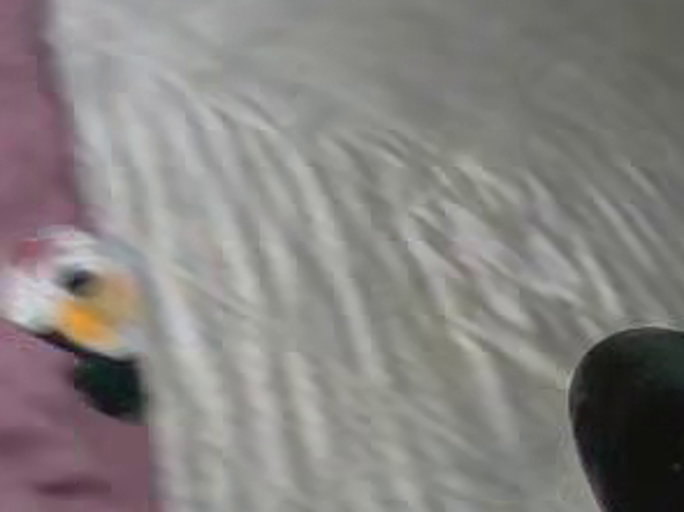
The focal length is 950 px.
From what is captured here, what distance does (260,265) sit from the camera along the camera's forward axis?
0.620 meters

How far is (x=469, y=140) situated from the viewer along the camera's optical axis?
2.749ft

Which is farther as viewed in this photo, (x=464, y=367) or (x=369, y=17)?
(x=369, y=17)

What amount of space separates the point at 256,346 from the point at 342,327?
0.209 ft

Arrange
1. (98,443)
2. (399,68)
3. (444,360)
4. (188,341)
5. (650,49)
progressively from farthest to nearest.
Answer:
(650,49) → (399,68) → (444,360) → (188,341) → (98,443)

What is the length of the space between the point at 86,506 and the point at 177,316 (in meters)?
0.180

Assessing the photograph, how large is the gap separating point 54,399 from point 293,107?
401 millimetres

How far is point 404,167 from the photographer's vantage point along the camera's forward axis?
0.768m

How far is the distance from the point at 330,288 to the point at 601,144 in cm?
39.4

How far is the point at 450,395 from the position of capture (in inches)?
23.01

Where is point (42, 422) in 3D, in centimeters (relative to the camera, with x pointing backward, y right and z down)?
(-42.9, -14.0, 7.9)

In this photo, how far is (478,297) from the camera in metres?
0.669

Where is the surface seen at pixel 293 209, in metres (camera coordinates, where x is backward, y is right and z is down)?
(-0.679, -0.036, -0.032)

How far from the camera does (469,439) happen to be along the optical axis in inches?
22.02

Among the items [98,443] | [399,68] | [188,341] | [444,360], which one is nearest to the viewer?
[98,443]

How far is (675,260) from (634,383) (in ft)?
2.417

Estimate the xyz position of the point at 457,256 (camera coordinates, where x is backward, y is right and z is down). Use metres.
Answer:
(-0.700, 0.082, 0.001)

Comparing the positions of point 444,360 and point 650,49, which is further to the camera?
point 650,49

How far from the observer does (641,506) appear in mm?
92

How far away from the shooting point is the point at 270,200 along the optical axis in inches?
26.68

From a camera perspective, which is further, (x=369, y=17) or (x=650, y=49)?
(x=650, y=49)

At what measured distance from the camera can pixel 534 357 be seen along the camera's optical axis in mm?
638

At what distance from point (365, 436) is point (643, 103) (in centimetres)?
61.7
